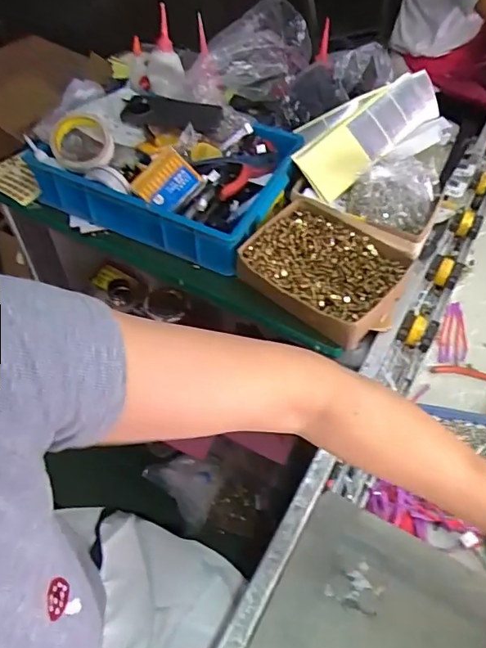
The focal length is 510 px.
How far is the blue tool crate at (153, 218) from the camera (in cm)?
84.0
